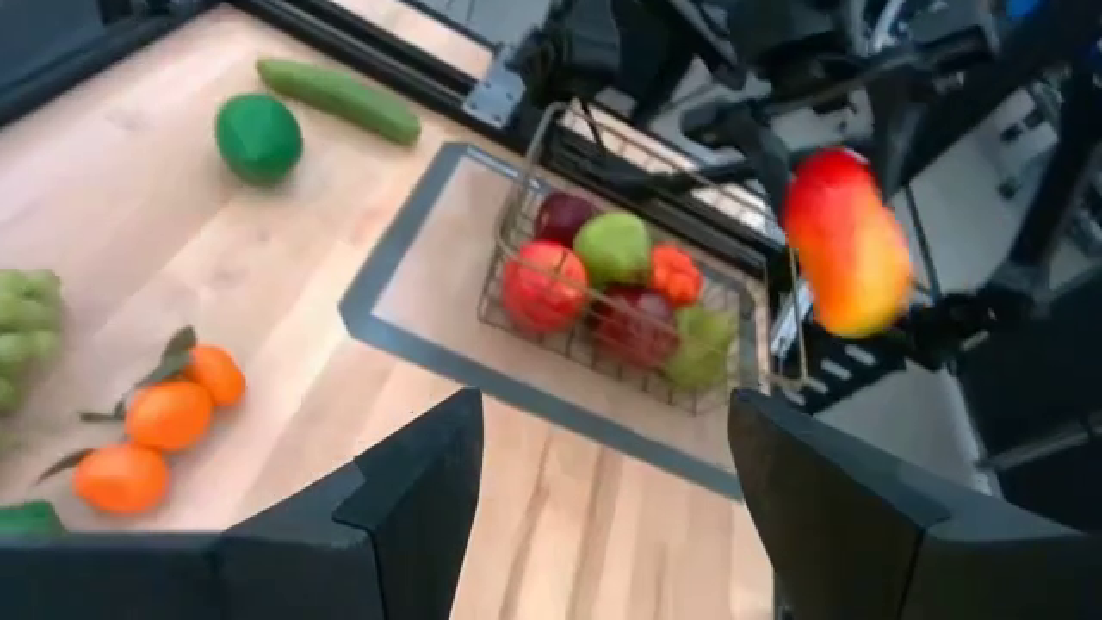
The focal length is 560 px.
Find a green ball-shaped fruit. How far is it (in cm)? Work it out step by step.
Pixel: (259, 135)
Edges: (229, 165), (287, 108)
Size in pixels = sqrt((287 - 229)^2 + (165 - 108)^2) = 81 px
Actual size: about 6.9 cm
Depth = focal length * actual size / size in pixels = 560 * 6.9 / 81 = 47.7 cm
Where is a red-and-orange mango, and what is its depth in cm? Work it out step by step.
Pixel: (844, 231)
Edges: (816, 154), (879, 329)
Size in pixels = sqrt((879 - 816)^2 + (329 - 154)^2) = 186 px
Actual size: about 11.6 cm
Depth = focal length * actual size / size in pixels = 560 * 11.6 / 186 = 34.9 cm
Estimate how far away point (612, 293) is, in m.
0.50
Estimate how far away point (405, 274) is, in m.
0.51
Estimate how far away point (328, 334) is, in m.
0.44
